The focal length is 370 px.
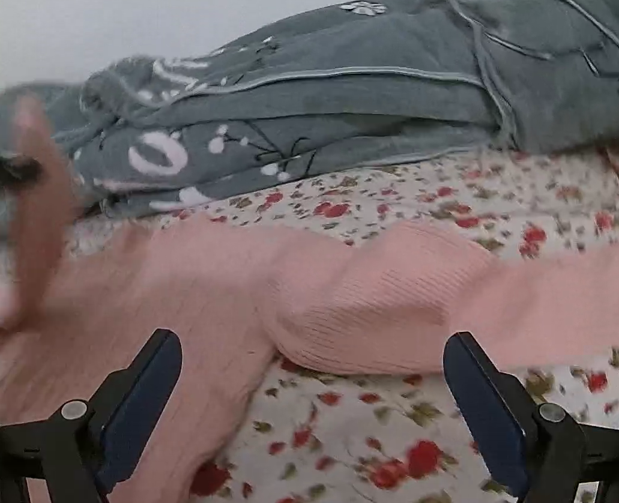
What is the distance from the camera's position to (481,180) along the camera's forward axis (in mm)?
366

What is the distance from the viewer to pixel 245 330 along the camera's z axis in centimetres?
26.0

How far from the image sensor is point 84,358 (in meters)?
0.272

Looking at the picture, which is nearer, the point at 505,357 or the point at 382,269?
the point at 505,357

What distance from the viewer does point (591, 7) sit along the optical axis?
0.268 m

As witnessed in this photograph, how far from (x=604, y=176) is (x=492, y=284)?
237 mm

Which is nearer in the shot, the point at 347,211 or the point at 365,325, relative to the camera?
the point at 365,325

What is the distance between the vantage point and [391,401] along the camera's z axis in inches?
7.09

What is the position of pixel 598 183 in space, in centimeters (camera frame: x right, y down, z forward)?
(30.9, -6.9, 30.3)

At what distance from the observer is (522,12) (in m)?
0.318

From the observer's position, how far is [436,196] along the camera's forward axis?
1.200 ft

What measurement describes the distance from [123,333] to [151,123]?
1.099 ft

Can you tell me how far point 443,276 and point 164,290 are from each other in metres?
0.252

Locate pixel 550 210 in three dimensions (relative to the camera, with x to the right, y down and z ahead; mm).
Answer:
(225, -36, 292)

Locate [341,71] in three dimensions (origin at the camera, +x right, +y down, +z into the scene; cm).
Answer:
(3.8, -21.1, 39.8)

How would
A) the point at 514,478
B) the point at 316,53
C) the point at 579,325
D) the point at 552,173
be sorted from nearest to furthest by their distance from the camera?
the point at 514,478
the point at 579,325
the point at 552,173
the point at 316,53

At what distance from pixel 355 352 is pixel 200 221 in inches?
11.49

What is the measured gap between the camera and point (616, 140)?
33.4 centimetres

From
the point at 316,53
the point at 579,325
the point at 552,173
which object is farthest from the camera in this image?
the point at 316,53

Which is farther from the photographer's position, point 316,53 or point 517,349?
point 316,53

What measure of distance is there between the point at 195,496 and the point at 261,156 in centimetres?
40.0

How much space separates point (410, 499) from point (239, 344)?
155 millimetres

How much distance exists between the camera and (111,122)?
1.731 feet
